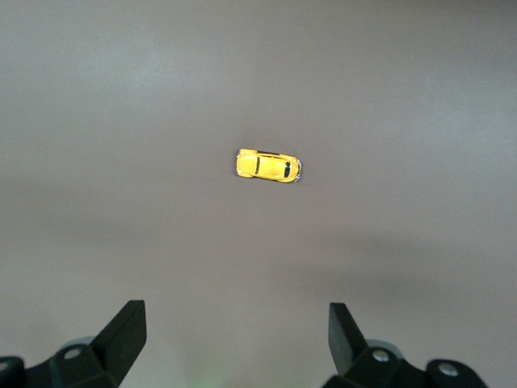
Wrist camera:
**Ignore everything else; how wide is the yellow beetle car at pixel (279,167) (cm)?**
4.5

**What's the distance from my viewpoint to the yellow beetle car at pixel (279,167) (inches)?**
20.2

